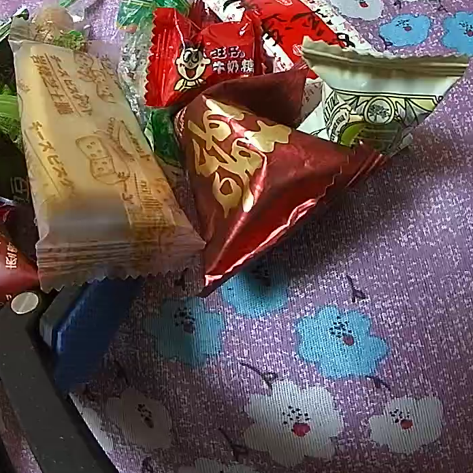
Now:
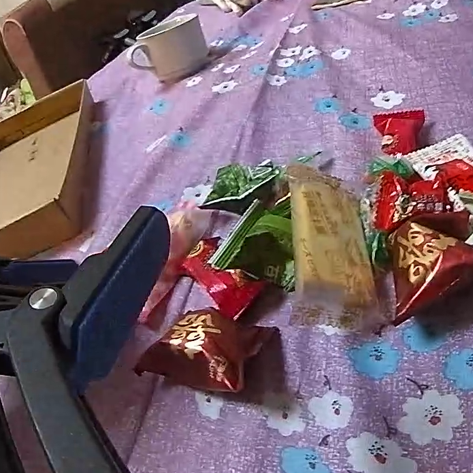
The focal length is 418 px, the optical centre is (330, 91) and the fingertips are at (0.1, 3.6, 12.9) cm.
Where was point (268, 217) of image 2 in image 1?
[0, 100]
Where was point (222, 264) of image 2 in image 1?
out of view
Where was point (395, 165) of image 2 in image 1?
out of view
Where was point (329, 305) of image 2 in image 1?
[102, 236]
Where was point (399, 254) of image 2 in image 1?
[194, 151]
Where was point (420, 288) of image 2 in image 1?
[239, 220]
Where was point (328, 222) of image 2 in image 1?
[75, 97]
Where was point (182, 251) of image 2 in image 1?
out of view
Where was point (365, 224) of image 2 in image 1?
[133, 101]
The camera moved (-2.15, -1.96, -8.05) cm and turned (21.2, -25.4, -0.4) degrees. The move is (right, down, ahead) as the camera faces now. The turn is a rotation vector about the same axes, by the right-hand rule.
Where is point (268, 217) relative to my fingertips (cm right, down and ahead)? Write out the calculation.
In image 1: (0, 100)
Lens distortion: too large to triangulate
Depth by eye ≈ 20.8 cm
Right of the camera ≈ -3.2 cm
Down from the camera ≈ 6.5 cm
From the fingertips = (right, down, depth) - fingertips = (-3.2, 6.5, 20.8) - (0.1, 3.6, 12.9) = (-3.3, 2.9, 7.9) cm
Between the fingers? no
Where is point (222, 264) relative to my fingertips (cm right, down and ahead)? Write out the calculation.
In image 1: out of view, so can't triangulate
Depth by eye ≈ 19.7 cm
Right of the camera ≈ -5.6 cm
Down from the camera ≈ 8.9 cm
From the fingertips = (right, down, depth) - fingertips = (-5.6, 8.9, 19.7) - (0.1, 3.6, 12.9) = (-5.7, 5.3, 6.8) cm
Between the fingers? no
